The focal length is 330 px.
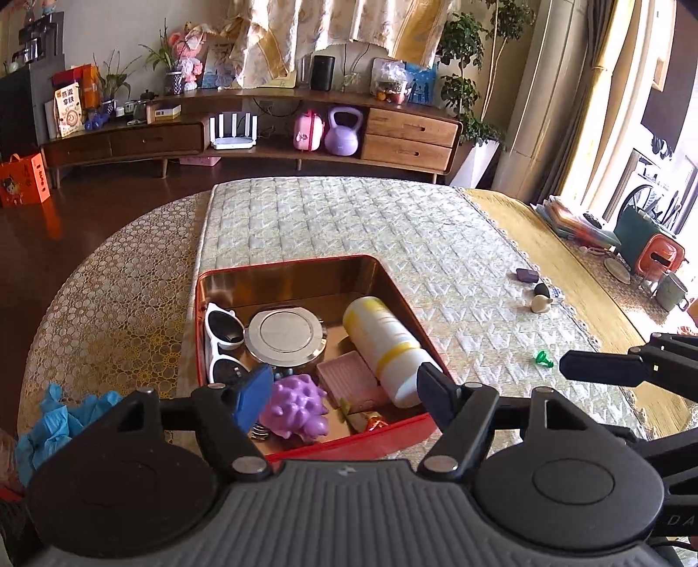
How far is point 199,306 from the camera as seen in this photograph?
0.880 ft

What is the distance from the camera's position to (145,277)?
1.172 ft

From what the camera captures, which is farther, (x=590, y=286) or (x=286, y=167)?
(x=286, y=167)

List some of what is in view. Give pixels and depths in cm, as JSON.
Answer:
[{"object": "purple knobbly toy", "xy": [296, 410], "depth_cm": 21.1}, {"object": "round metal lid", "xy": [286, 336], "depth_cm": 28.2}, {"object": "pink flat case", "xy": [349, 379], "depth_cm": 27.6}, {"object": "purple block", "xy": [527, 274], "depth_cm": 45.2}, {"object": "wrapped candy", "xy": [371, 421], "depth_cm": 23.0}, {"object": "red tin box", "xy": [349, 444], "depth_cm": 19.0}]

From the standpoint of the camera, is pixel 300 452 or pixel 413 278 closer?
pixel 300 452

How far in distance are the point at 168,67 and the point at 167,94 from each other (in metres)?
0.159

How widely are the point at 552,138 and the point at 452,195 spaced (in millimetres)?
1439

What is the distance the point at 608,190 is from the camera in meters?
1.452

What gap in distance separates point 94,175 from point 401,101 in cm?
191.8

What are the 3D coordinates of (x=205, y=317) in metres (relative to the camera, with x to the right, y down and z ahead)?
(-0.128, 0.024, 0.279)

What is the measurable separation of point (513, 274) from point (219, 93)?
5.386 ft

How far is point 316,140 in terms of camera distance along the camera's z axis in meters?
1.564

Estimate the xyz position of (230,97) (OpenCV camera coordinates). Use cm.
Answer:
(-59.0, -99.0, 138.6)

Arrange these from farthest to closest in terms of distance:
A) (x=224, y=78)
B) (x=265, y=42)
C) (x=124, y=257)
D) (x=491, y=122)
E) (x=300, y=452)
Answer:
(x=491, y=122) → (x=224, y=78) → (x=265, y=42) → (x=124, y=257) → (x=300, y=452)

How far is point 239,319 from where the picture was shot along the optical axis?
31.9cm

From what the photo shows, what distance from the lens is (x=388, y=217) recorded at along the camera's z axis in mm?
534

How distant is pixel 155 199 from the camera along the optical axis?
4.548 ft

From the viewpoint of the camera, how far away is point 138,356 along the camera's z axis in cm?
27.6
